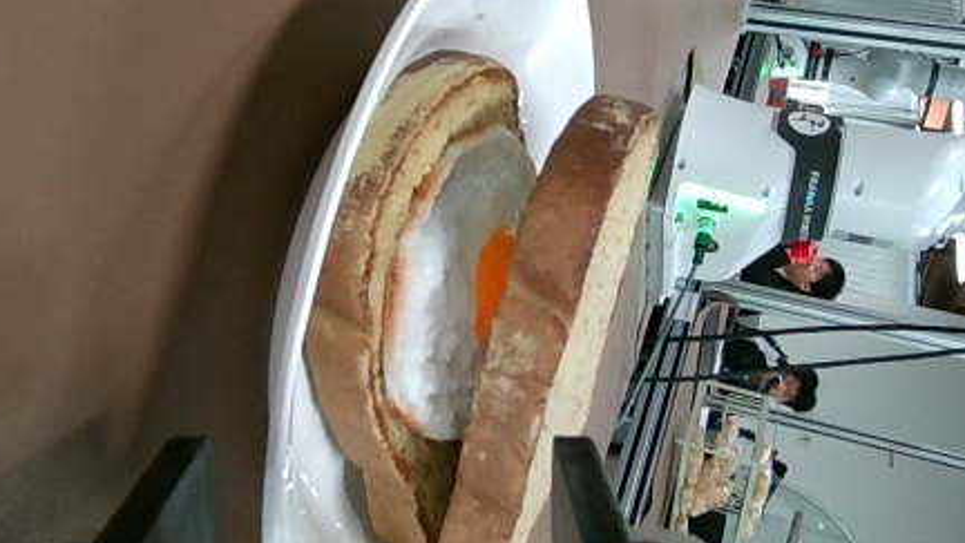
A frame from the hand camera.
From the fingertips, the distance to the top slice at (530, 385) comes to 5.4 cm.
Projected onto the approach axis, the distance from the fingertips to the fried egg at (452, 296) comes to 6.6 cm.
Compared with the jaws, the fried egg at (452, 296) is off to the right.
